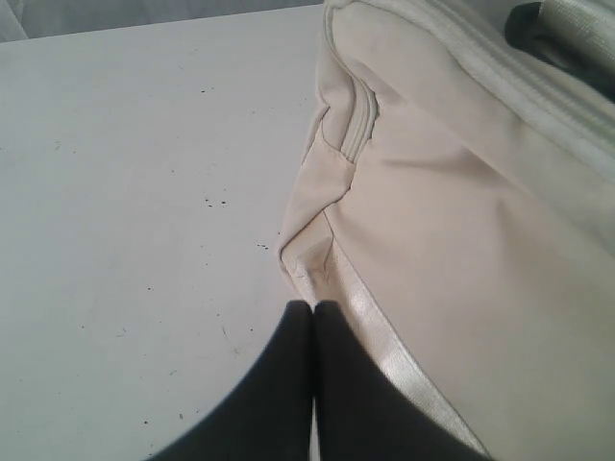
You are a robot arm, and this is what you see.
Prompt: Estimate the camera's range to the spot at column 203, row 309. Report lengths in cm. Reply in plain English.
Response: 30cm, roughly.

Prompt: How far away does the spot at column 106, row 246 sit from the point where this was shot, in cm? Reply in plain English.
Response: Somewhere near 35cm.

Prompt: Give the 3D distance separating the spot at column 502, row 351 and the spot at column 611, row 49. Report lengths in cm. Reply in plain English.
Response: About 12cm.

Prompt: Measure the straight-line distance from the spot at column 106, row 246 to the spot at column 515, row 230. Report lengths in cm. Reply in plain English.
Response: ~28cm

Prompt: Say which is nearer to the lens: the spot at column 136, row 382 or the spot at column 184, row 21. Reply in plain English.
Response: The spot at column 136, row 382.

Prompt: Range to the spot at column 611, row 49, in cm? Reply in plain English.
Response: Approximately 13cm.

